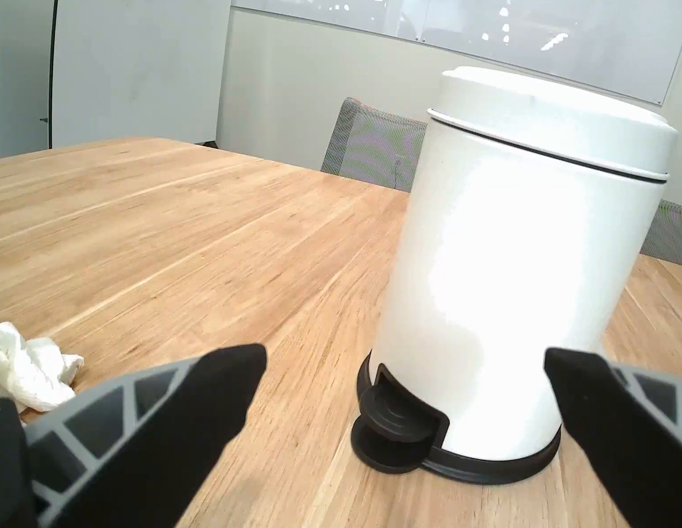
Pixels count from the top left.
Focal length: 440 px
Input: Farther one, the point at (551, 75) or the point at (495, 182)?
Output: point at (551, 75)
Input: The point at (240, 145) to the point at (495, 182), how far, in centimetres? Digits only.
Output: 312
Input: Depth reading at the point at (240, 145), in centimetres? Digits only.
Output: 313
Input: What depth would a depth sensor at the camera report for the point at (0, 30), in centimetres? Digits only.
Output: 170
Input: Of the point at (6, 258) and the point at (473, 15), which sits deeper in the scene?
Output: point at (473, 15)
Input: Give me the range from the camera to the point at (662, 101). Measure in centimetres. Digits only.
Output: 209
